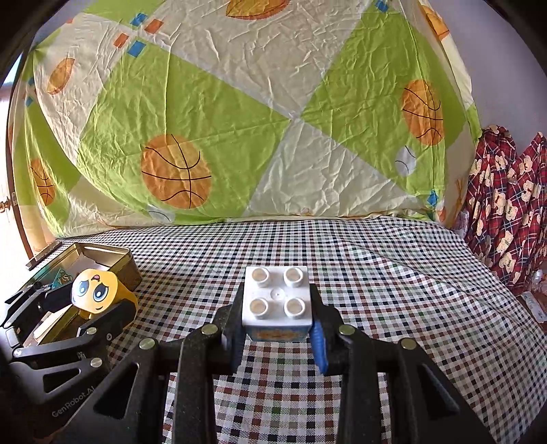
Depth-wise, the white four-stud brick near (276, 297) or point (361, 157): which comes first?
The white four-stud brick near (276, 297), it seems.

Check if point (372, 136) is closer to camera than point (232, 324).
Nope.

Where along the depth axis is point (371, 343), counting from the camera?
Somewhere near 6.5 centimeters.

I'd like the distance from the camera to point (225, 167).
37.3 centimeters.

